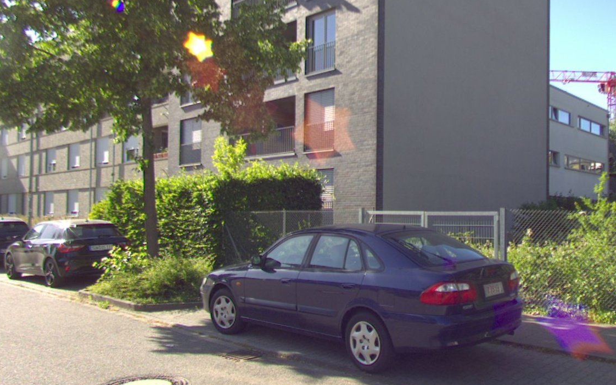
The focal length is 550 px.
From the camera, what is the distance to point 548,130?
27.7 meters

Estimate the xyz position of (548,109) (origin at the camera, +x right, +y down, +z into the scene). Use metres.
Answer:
(12.76, -4.29, 27.82)

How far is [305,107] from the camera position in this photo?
21.3 meters

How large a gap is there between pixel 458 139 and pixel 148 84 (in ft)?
47.8

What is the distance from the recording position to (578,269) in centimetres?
863

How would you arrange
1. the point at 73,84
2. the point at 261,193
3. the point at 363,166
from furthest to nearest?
the point at 363,166 > the point at 261,193 > the point at 73,84

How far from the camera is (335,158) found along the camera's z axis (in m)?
19.9

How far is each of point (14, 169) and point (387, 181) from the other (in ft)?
132

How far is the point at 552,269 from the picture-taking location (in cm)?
872

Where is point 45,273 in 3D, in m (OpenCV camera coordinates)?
(-5.67, 1.73, 12.78)

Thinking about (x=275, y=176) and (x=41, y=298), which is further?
(x=275, y=176)

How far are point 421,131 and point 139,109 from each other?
40.1 feet

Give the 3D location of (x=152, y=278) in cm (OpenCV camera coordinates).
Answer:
(-259, 141, 968)

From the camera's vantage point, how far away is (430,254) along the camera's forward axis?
5.24 m

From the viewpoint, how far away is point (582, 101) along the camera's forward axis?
37.7 meters

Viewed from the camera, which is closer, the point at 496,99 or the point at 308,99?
the point at 308,99

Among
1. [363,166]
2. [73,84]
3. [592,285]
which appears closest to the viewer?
[592,285]

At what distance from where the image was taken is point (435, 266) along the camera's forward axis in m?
5.07

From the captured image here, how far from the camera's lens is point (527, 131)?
26197 millimetres

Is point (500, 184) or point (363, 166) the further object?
point (500, 184)

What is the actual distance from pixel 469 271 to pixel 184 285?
20.8 feet

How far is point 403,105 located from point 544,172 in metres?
11.9

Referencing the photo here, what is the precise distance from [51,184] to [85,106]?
108 ft
